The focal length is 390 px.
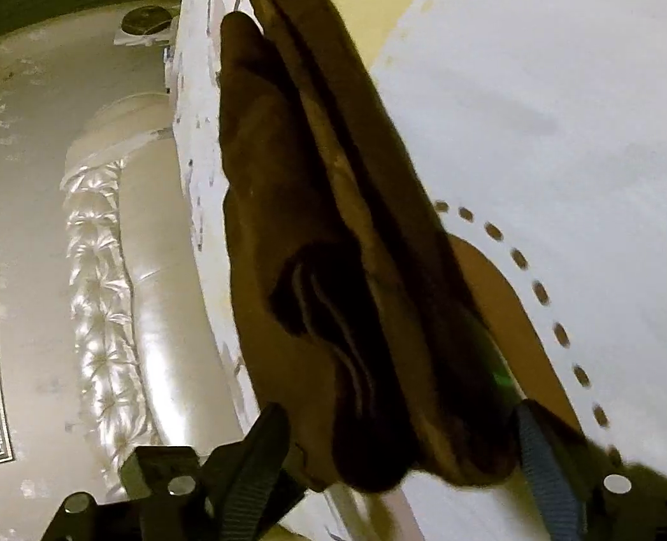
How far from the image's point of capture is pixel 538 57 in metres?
0.079

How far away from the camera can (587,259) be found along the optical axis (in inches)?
3.11

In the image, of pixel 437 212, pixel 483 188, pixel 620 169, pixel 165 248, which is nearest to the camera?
pixel 620 169

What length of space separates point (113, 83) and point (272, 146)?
7.579 feet

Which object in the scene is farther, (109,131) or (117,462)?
(109,131)

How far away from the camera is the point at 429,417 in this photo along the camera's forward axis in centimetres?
11.3

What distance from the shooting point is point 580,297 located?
0.083 m

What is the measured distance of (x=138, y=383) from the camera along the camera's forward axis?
1.100 metres

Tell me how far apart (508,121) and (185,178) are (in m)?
1.296

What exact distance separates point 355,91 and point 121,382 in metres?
1.252

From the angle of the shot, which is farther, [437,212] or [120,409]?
[120,409]

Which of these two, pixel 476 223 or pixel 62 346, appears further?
pixel 62 346

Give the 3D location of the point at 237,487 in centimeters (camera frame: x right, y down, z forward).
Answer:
(-2.5, 5.1, 8.3)

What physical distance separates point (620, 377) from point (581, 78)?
0.072 metres

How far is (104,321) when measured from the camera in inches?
46.58

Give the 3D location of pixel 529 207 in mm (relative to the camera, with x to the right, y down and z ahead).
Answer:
(50, -17, 94)

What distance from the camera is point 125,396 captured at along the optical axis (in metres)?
1.088

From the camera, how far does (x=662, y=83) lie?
0.051m

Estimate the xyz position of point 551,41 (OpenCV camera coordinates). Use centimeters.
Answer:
(4.9, -5.8, 7.4)

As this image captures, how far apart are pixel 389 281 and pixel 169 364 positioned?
115.7 centimetres

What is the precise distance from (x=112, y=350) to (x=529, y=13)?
53.65 inches

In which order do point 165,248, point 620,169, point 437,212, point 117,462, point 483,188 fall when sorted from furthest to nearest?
point 165,248, point 117,462, point 437,212, point 483,188, point 620,169

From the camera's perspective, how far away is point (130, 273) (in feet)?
4.051
